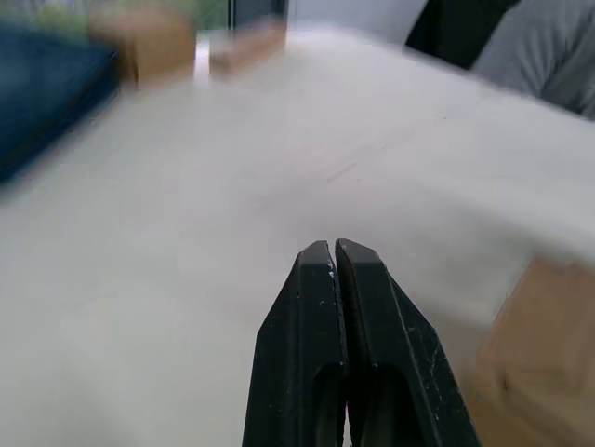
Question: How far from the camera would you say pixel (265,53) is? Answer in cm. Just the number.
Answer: 47.9

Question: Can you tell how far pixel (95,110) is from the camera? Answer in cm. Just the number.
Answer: 31.4

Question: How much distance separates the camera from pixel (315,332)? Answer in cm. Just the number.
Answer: 6.2

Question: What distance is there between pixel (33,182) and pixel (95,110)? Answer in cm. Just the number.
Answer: 9.1

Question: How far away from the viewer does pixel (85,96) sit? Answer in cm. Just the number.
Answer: 29.3

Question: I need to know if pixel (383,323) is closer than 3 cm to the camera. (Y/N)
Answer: N

